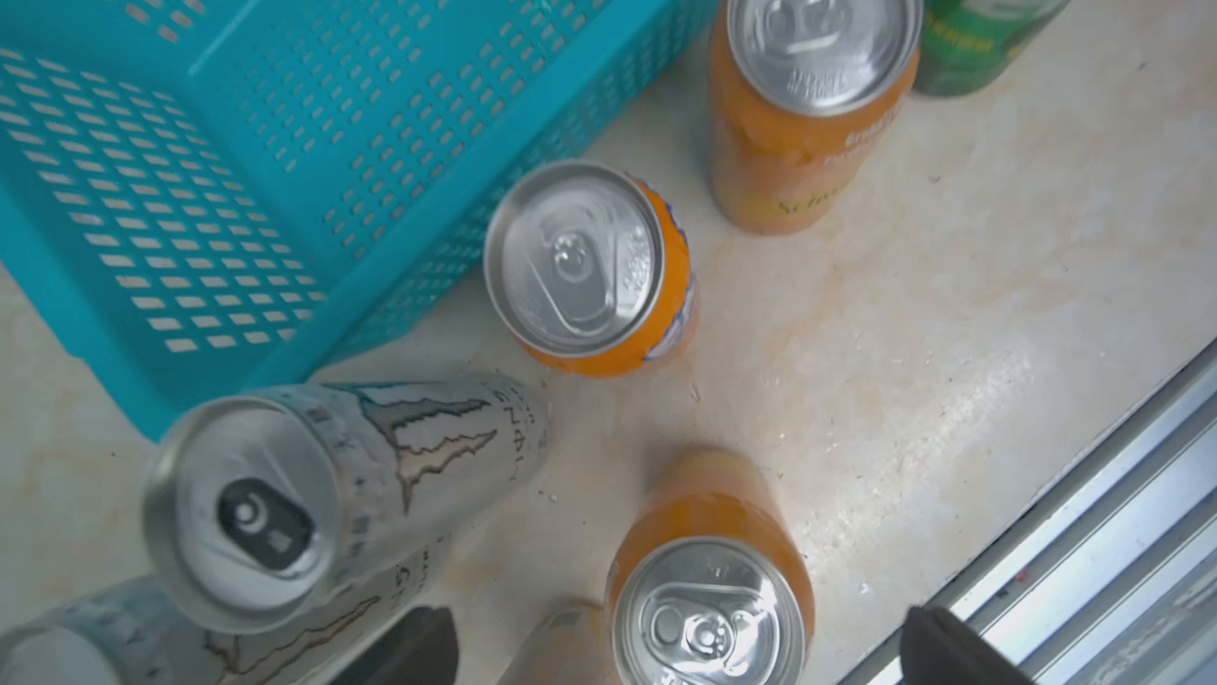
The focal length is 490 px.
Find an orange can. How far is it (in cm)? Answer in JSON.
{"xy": [815, 35], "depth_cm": 13.6}
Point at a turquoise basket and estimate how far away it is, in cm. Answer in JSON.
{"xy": [264, 76], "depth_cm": 27.3}
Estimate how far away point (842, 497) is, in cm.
24.3
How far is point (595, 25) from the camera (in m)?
0.152
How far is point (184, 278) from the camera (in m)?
0.206
